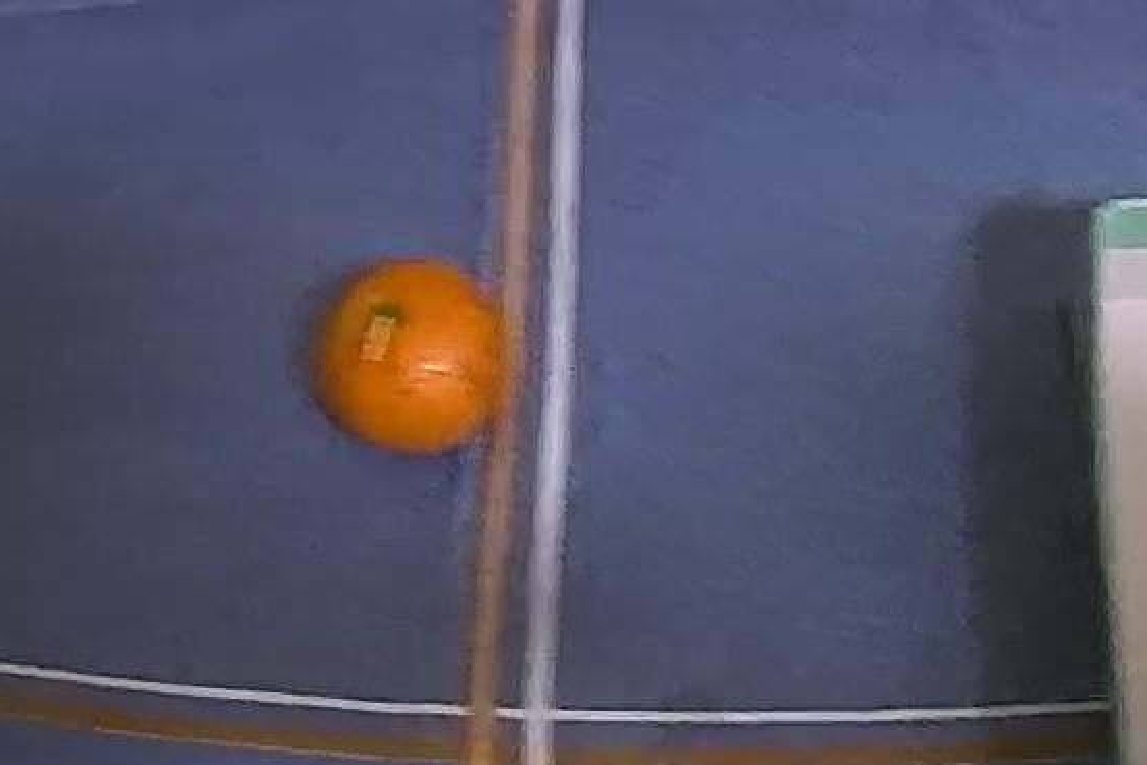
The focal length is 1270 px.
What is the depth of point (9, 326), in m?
0.26
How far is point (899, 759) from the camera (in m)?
0.21
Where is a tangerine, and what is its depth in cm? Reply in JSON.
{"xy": [411, 361], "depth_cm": 22.4}
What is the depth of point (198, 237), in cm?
26.9
